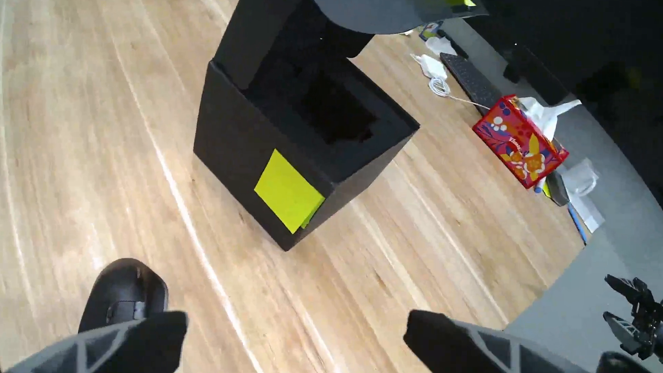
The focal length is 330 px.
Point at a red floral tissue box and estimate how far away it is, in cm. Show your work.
Position in the image: (507, 132)
Edges: (501, 159), (535, 126)
Span in the image = sqrt((535 - 501)^2 + (159 - 126)^2) = 47 px
True span ≈ 11.9 cm
Depth = focal length * true span / span in the image = 330 * 11.9 / 47 = 83.6 cm
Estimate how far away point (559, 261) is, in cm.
72.9
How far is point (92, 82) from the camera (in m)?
0.487
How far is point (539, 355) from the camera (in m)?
0.070
